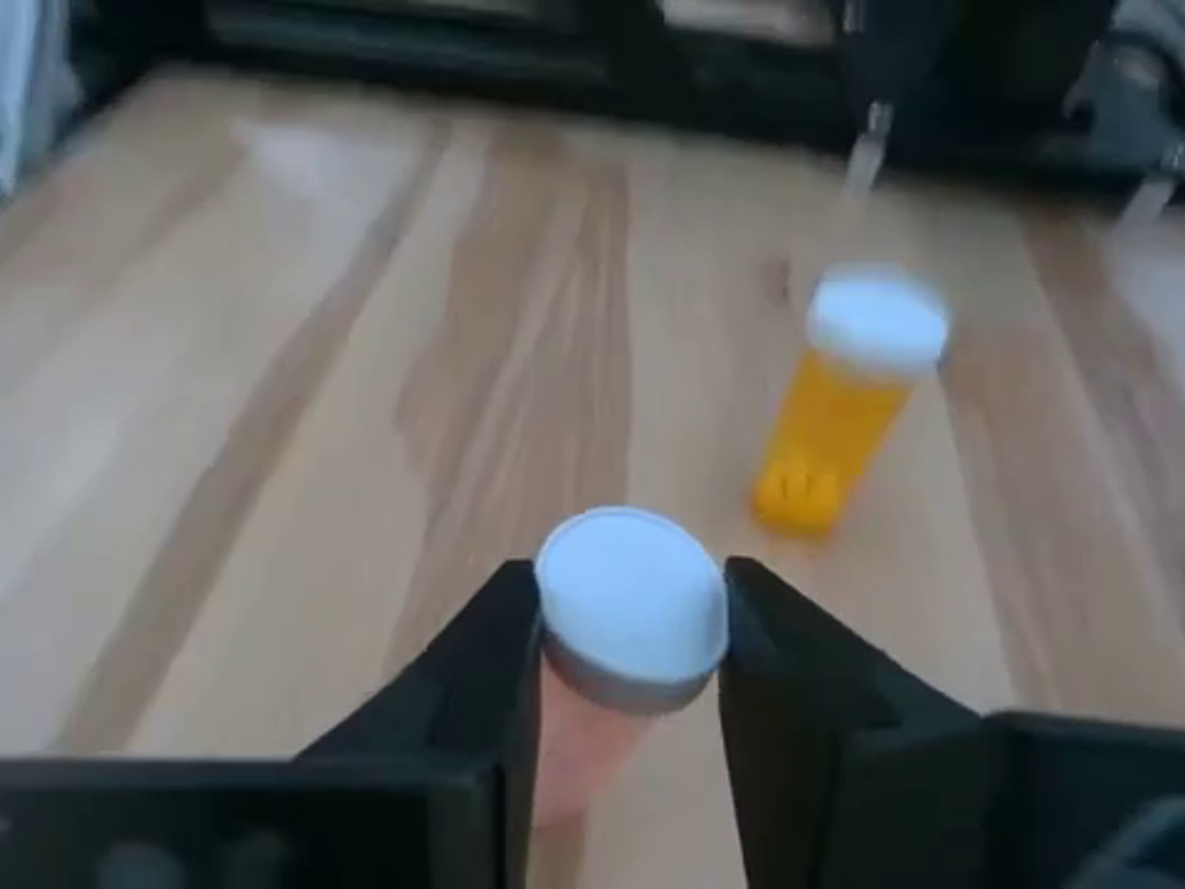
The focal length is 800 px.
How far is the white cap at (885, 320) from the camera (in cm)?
15.1
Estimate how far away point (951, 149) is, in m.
0.298
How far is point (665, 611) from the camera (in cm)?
9.7
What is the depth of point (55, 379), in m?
0.222
